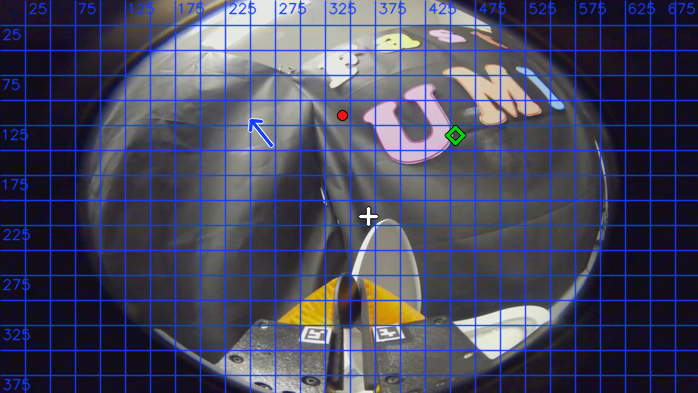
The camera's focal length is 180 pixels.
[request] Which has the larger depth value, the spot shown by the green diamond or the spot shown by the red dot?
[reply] spot shown by the red dot
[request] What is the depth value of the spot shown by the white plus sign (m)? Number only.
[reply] 0.62
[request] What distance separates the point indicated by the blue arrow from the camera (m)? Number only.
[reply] 0.50
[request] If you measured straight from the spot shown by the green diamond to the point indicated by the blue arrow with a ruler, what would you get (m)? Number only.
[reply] 0.72
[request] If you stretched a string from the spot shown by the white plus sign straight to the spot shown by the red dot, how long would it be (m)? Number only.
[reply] 0.53
